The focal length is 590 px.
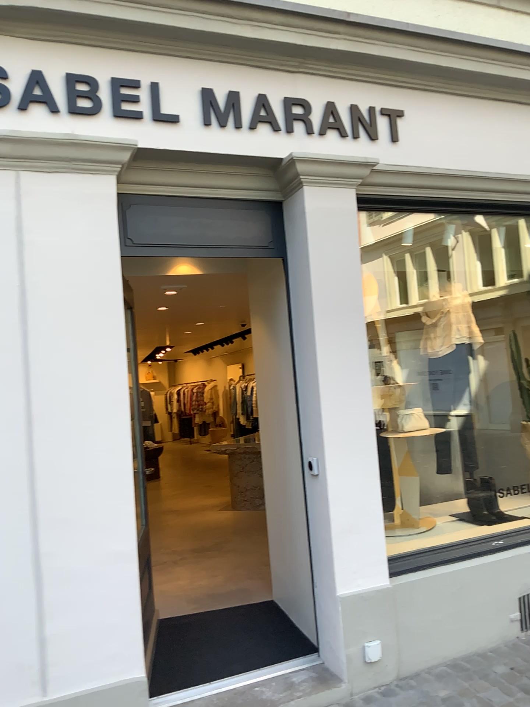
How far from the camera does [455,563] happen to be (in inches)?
126

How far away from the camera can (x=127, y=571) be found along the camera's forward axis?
8.32 feet

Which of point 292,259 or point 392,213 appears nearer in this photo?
point 292,259

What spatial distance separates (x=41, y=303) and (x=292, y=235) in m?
1.35

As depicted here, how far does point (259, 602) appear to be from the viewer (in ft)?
12.8

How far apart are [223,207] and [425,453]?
2.14 m

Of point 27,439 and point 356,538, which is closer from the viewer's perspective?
point 27,439

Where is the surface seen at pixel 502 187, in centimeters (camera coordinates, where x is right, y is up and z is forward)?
(142, 98, 354)

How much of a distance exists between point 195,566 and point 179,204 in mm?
3050

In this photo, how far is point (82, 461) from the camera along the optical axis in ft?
8.20

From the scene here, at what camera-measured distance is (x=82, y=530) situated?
8.14ft

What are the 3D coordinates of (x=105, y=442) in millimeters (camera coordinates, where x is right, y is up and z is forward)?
(-696, -390, 2537)

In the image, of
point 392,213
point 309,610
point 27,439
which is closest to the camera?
point 27,439

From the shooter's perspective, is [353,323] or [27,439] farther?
[353,323]

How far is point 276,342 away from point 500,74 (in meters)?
1.99

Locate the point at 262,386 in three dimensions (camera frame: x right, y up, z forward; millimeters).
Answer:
(-24, -216, 3607)

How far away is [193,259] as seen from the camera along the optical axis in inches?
125

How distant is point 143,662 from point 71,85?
2.54 meters

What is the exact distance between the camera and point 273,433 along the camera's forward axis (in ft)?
11.7

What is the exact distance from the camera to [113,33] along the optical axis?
264 cm

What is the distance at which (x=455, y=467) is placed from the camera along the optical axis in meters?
4.69

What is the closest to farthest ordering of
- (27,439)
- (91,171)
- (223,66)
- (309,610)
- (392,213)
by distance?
(27,439), (91,171), (223,66), (309,610), (392,213)

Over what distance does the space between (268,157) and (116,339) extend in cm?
118
